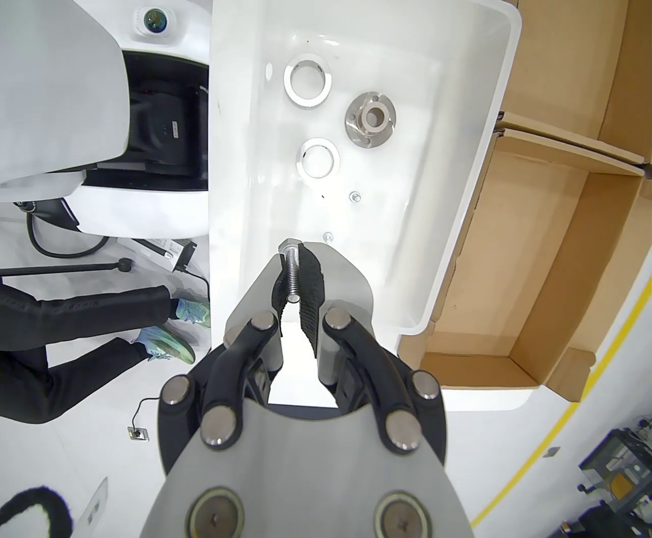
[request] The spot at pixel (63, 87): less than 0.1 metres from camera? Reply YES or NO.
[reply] NO
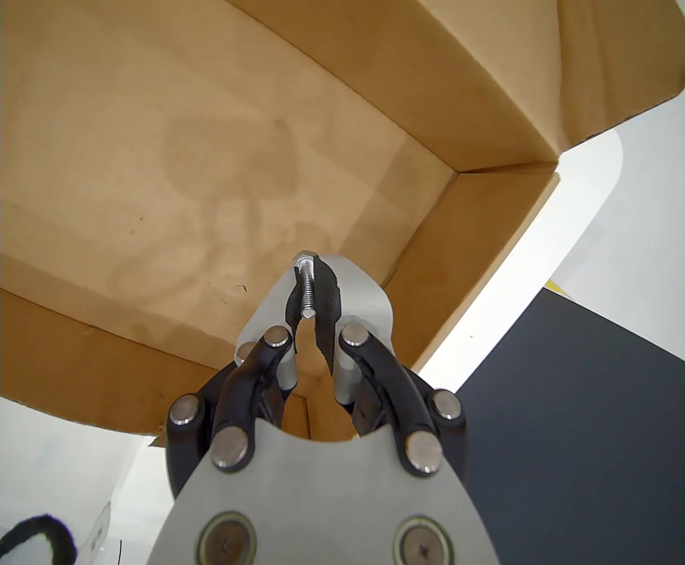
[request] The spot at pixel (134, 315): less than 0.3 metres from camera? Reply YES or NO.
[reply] YES
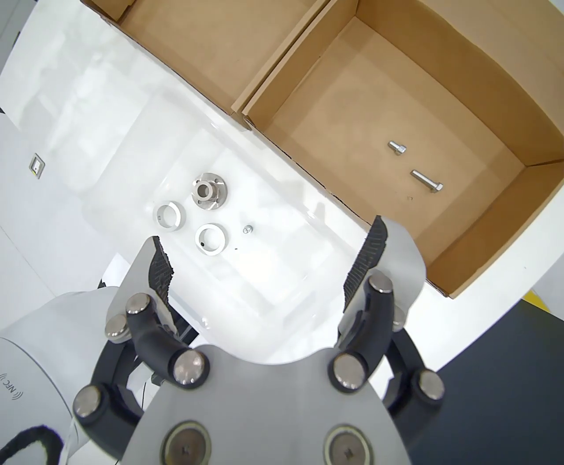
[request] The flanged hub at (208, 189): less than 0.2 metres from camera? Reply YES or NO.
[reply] NO
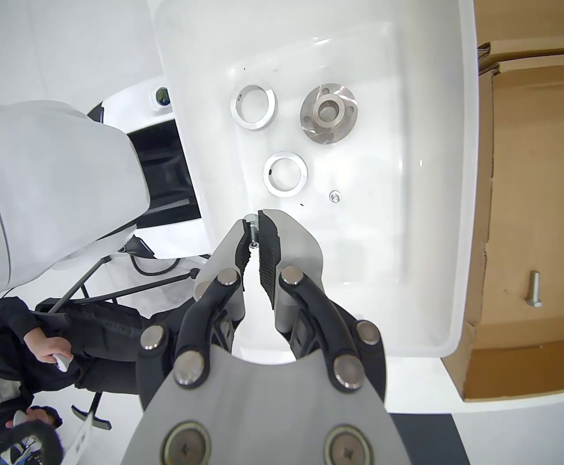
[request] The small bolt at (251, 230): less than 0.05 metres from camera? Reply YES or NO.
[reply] NO
